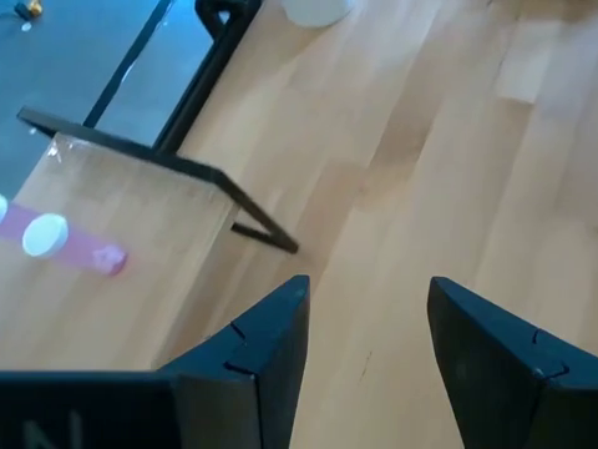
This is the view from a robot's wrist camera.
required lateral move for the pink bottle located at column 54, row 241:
Left
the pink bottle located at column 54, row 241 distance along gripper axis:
12.3 cm
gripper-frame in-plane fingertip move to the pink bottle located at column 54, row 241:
17.7 cm to the left, then 3.3 cm down
